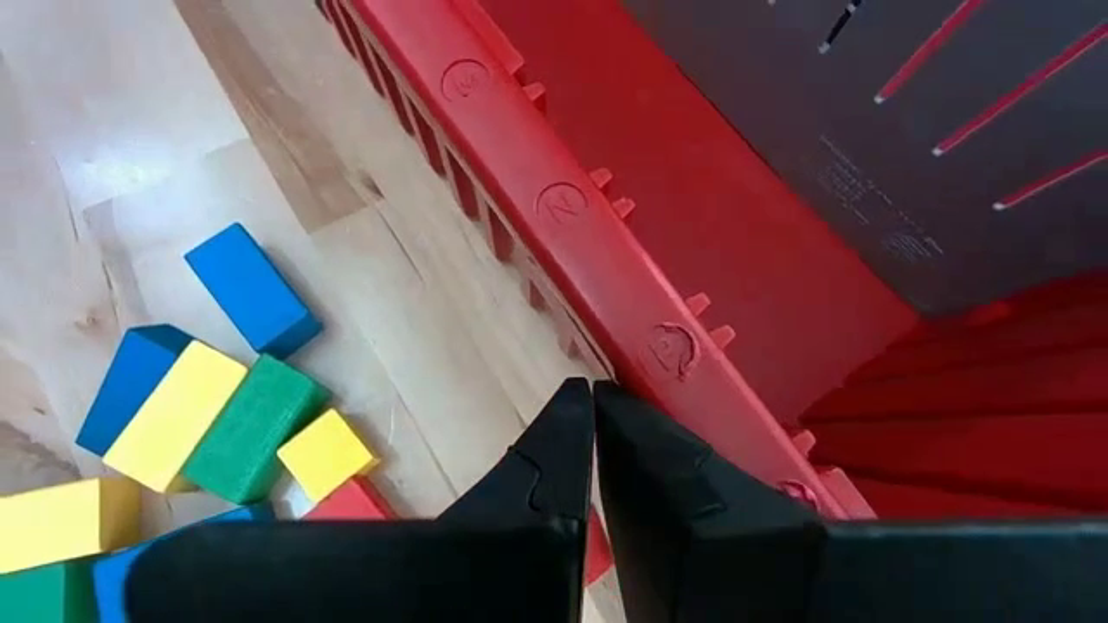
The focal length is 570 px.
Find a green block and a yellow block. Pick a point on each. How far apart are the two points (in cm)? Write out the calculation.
Green block: pixel (279, 398), depth ≈ 24.7 cm
Yellow block: pixel (156, 443), depth ≈ 23.5 cm
Difference in the image plane ≈ 5.0 cm
Depth difference = 24.7 - 23.5 = 1.2 cm
Distance = sqrt(difference in the image plane^2 + depth difference^2) = sqrt(5.0^2 + 1.2^2) = 5.1 cm
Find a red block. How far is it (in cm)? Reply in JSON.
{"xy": [355, 502], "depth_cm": 24.4}
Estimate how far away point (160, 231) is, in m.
0.294
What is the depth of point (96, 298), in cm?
28.0
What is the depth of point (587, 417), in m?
0.086
